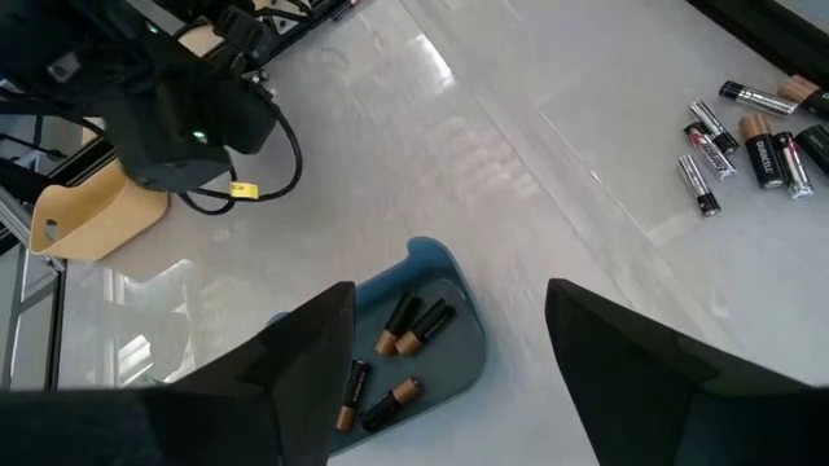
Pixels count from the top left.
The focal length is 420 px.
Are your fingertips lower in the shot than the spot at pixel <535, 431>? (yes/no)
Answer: No.
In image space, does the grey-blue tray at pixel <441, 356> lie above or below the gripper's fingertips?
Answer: The grey-blue tray at pixel <441, 356> appears below the gripper's fingertips in the frame.
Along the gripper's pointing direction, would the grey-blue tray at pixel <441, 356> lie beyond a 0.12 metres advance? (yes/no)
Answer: yes
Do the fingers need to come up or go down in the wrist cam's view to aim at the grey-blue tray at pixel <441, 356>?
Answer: It has to go down to point at the grey-blue tray at pixel <441, 356>.
